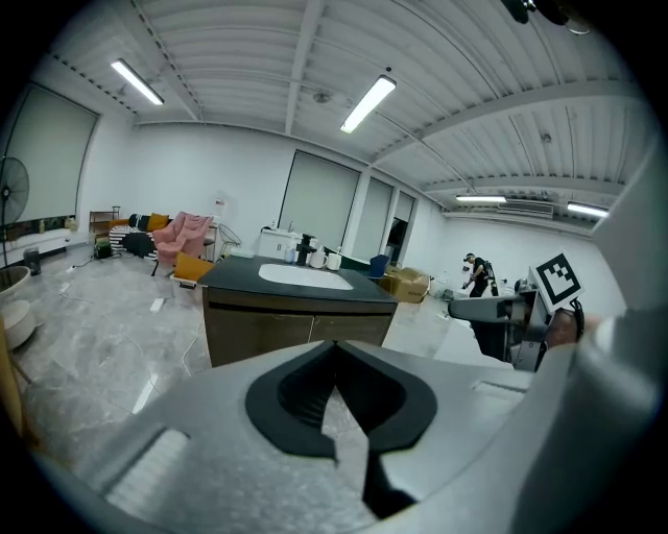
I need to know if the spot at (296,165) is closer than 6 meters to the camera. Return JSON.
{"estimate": true}
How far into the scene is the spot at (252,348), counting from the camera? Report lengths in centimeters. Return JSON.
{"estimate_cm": 51.8}
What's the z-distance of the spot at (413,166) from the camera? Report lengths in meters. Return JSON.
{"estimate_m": 3.049}
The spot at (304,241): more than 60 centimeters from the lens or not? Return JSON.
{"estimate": true}
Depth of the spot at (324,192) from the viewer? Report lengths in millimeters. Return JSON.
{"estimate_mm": 3380}
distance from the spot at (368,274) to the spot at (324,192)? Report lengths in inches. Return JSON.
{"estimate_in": 83.0}
